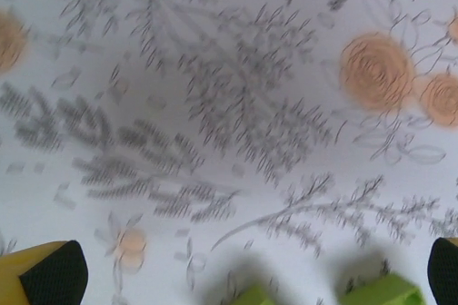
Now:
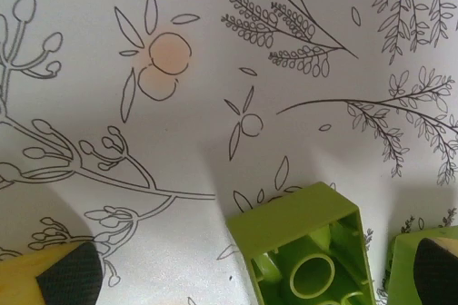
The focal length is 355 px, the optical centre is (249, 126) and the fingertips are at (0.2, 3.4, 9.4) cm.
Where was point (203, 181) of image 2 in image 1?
out of view
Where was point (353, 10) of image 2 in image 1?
[233, 168]
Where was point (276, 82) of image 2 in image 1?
[203, 229]
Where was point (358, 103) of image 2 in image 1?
[265, 220]
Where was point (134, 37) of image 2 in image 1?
[109, 243]
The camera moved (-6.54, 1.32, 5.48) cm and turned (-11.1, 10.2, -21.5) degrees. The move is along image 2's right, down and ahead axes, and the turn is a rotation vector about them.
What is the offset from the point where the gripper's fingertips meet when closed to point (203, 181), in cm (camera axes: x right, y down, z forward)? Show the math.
Same point in image 1: out of view, so can't triangulate
Depth by eye ≈ 9.9 cm
Right of the camera = (x - centre x) × depth / focal length = (203 - 249) × 9.9 / 355 = -1.3 cm
Down from the camera = (y - centre y) × depth / focal length = (181 - 126) × 9.9 / 355 = 1.5 cm
From the fingertips = (right, down, depth) - fingertips = (-1.3, 1.5, 9.9) - (0.2, 3.4, 9.4) = (-1.5, -1.9, 0.5) cm
Would the fingertips close on that exact spot? maybe
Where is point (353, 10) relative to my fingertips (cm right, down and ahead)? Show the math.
Same point in image 1: (233, 168)
Lens distortion: small
With the camera's turn undone = (233, 168) rotated by (11.1, -10.2, 21.5) degrees = (168, 80)
Shift in x = 168 - 353 = -185 px
Pixels from centre = 168 - 249 = -81 px
Depth = (focal length × move right - pixels from centre × move ahead) / shift = (355 × (-6.54) - (-81) × 5.48) / (-185) = (-2321.7 - (-443.88)) / (-185) = -1877.82 / (-185) = 10.2 cm
Right of the camera = (x - centre x) × depth / focal length = (353 - 249) × 10.2 / 355 = 3.0 cm
Down from the camera = (y - centre y) × depth / focal length = (10 - 126) × 10.2 / 355 = -3.3 cm
From the fingertips = (right, down, depth) - fingertips = (3.0, -3.3, 10.2) - (0.2, 3.4, 9.4) = (2.8, -6.7, 0.8) cm
Would the fingertips close on that exact spot? no
